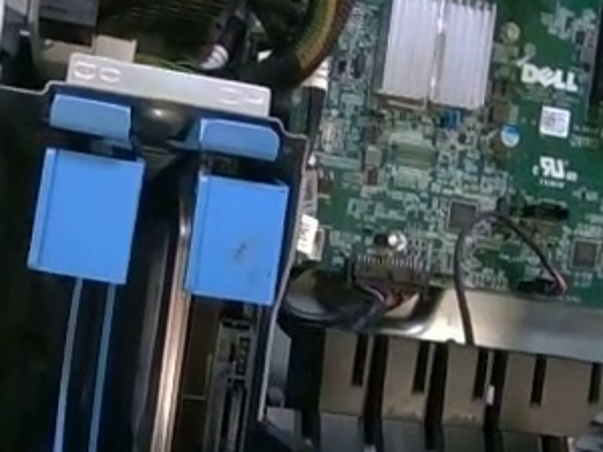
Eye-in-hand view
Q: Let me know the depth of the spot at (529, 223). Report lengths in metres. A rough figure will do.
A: 0.35 m.
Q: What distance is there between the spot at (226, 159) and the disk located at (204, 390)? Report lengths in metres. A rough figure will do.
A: 0.05 m.
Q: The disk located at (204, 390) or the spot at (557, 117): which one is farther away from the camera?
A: The spot at (557, 117).
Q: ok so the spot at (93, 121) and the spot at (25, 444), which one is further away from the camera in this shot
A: The spot at (25, 444).
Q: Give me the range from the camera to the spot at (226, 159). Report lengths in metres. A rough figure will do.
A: 0.18 m.
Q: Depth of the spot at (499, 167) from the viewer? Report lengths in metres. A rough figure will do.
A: 0.35 m.
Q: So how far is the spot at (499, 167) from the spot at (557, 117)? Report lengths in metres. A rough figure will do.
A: 0.03 m.
